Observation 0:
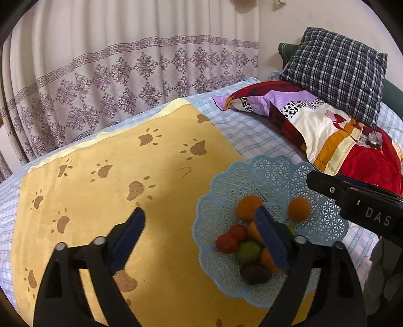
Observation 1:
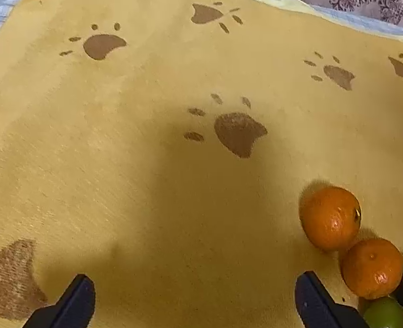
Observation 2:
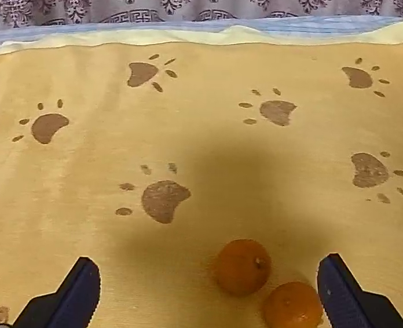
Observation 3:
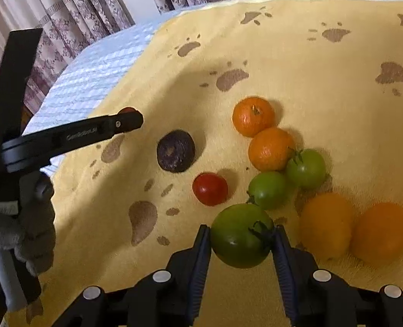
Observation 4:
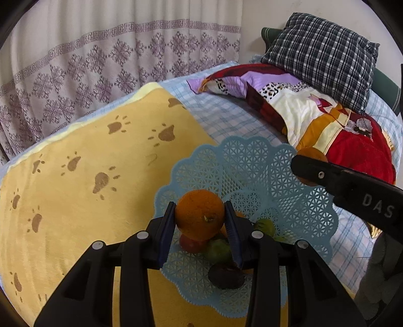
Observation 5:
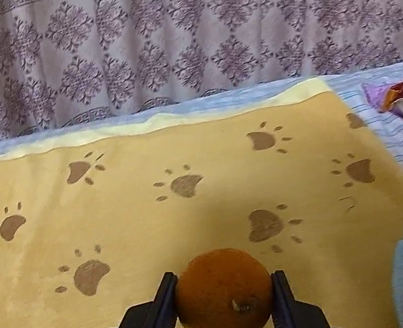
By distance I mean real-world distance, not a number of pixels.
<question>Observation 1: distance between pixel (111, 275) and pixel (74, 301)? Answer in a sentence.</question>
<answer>They're about 0.048 metres apart.</answer>
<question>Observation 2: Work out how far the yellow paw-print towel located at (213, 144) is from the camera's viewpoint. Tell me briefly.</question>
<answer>0.332 metres, roughly.</answer>
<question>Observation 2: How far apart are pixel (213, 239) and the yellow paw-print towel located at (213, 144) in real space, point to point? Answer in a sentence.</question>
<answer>I'd say 0.102 metres.</answer>
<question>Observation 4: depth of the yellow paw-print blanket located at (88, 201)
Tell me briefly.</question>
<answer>0.203 metres, roughly.</answer>
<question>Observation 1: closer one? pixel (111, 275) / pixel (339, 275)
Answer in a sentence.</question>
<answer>Pixel (111, 275) is the nearer one.</answer>
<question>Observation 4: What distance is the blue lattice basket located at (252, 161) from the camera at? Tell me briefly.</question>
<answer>Close to 0.210 metres.</answer>
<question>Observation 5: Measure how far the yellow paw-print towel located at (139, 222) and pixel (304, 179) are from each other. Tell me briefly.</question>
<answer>Just about 0.204 metres.</answer>
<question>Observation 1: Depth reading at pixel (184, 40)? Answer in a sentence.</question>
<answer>That's 0.278 metres.</answer>
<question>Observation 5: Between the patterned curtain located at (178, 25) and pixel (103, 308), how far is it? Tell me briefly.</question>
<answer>Close to 0.648 metres.</answer>
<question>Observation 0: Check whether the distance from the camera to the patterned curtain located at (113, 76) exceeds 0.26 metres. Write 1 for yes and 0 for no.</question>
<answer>1</answer>
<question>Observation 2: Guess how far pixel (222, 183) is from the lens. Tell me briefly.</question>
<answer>About 0.301 metres from the camera.</answer>
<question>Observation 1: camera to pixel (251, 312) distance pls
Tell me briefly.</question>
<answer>Somewhere near 0.137 metres.</answer>
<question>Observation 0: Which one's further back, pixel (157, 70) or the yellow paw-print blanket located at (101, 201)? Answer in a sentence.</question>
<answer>I'd go with pixel (157, 70).</answer>
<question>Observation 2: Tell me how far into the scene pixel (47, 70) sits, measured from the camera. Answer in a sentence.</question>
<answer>That's 0.398 metres.</answer>
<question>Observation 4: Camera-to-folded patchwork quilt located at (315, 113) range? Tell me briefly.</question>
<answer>Close to 0.269 metres.</answer>
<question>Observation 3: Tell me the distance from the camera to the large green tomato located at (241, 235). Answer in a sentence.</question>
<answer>That's 0.104 metres.</answer>
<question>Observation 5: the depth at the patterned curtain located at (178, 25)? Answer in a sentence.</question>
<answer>The patterned curtain located at (178, 25) sits about 0.690 metres away.</answer>
